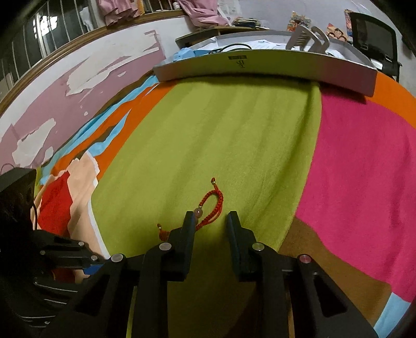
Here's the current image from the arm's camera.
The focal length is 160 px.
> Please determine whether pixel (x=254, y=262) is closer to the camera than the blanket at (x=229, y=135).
Yes.
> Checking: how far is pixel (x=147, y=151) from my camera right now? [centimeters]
16.7
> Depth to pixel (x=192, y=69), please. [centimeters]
19.5
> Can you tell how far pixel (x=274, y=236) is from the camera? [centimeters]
8.9
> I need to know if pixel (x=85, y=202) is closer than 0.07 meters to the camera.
No.
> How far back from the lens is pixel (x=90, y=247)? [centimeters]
12.0
